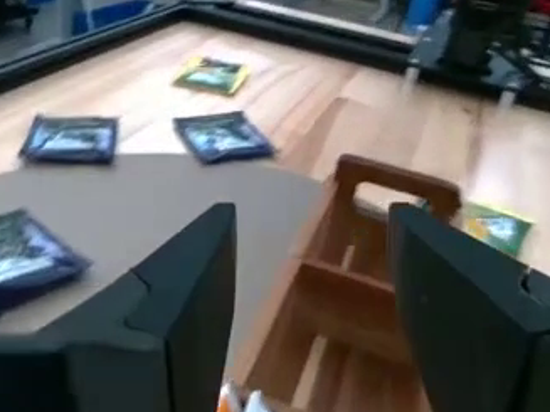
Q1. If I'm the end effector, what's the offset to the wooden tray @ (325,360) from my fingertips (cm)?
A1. 1.7 centimeters to the right / 12.8 centimeters down / 10.5 centimeters forward

